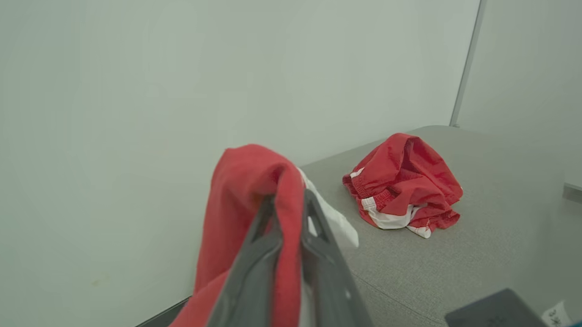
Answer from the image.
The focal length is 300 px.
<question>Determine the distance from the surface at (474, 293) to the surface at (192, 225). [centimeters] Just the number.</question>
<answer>56.5</answer>
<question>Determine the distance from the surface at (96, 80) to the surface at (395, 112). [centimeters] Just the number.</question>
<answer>108.6</answer>
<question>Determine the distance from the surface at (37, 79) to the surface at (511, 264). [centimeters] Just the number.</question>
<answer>79.5</answer>
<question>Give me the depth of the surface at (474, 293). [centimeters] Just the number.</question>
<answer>41.2</answer>
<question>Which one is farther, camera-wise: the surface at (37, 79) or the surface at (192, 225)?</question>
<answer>surface at (192, 225)</answer>
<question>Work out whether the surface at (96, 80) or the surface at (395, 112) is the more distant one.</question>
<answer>surface at (395, 112)</answer>
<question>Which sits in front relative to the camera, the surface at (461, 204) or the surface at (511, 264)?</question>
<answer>surface at (511, 264)</answer>
